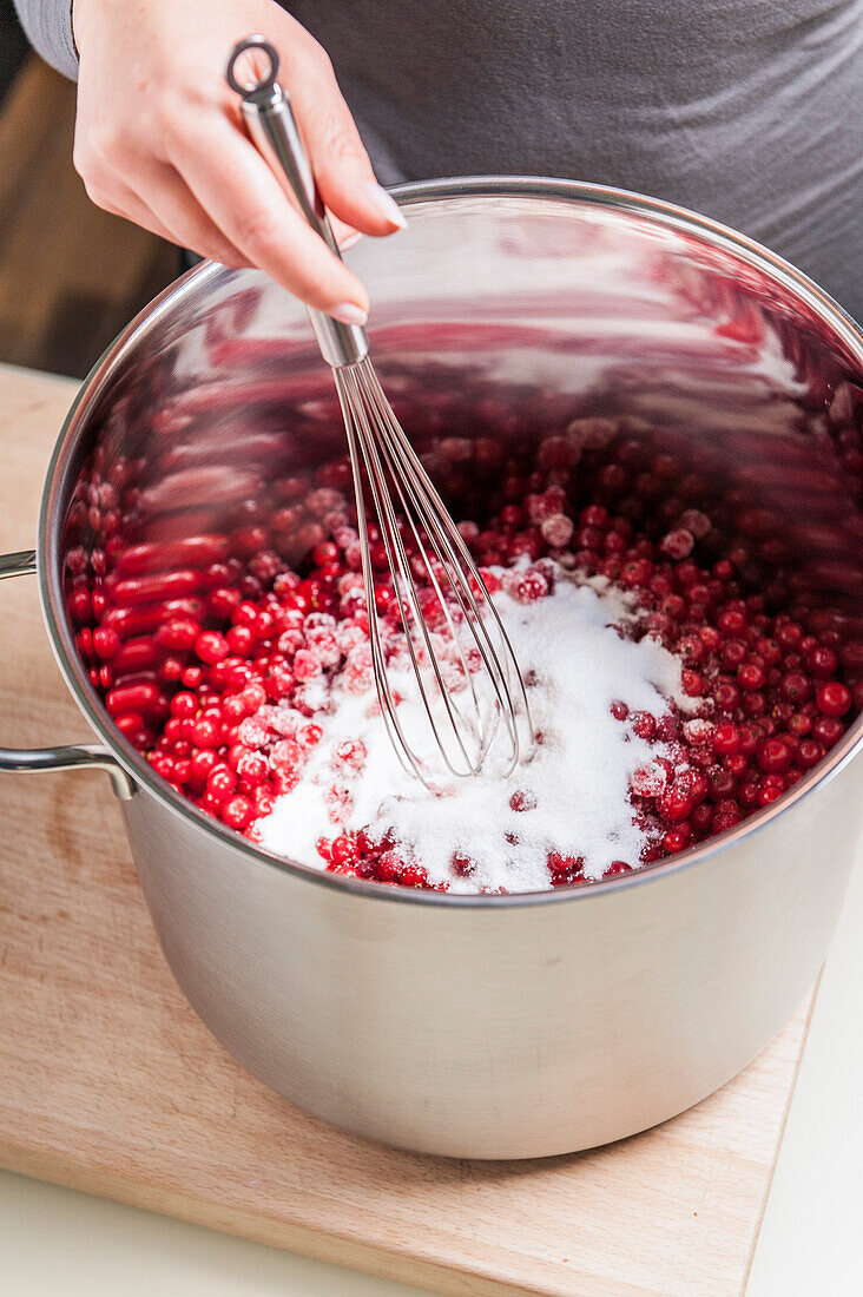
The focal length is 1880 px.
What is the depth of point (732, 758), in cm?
67.1
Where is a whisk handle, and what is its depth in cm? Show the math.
Position in the image: (298, 179)
Endpoints: (246, 37), (350, 363)
Size in the image = √((350 − 246)² + (363 − 37)²) = 342 px
Actual size ≈ 8.8 cm
Distance = focal length × actual size ÷ size in the image = 1880 × 8.8 ÷ 342 = 48.4 cm
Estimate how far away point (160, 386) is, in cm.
62.9
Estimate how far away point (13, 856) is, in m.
0.669
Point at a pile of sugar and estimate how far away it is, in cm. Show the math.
Position in the image: (542, 783)
Endpoints: (270, 850), (679, 675)
Size in the image = √((679 − 270)² + (850 − 675)²) = 445 px
Actual size ≈ 15.4 cm
Distance = focal length × actual size ÷ size in the image = 1880 × 15.4 ÷ 445 = 65.1 cm
